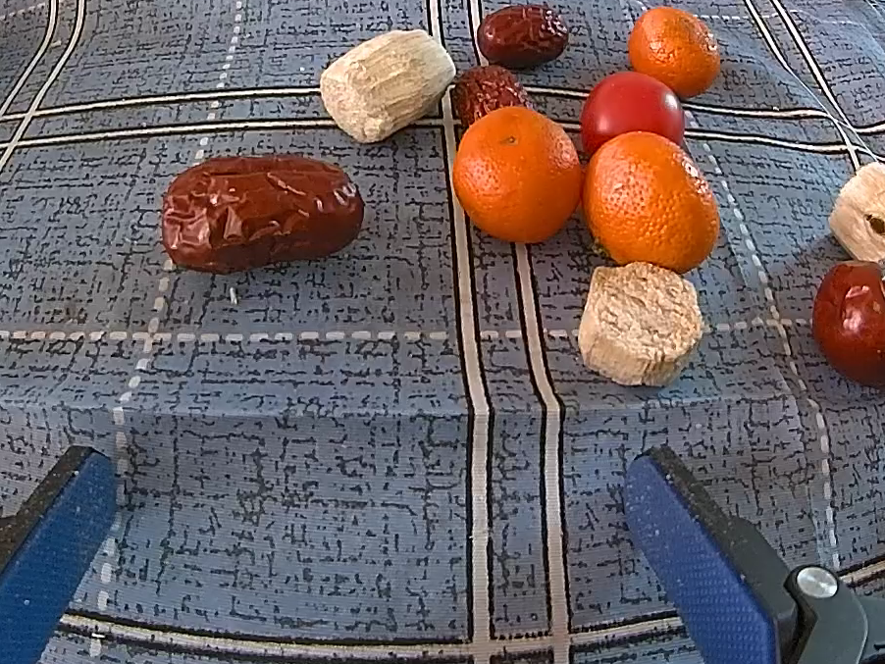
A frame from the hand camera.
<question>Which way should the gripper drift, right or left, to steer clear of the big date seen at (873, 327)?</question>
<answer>left</answer>
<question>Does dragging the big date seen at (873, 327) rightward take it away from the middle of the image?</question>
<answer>yes</answer>
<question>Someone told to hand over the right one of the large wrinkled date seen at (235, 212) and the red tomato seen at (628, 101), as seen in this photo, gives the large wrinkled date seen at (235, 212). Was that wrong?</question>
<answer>yes</answer>
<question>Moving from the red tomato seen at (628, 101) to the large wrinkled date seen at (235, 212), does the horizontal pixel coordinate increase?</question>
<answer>no</answer>
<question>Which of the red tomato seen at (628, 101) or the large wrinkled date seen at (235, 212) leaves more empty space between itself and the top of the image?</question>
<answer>the large wrinkled date</answer>
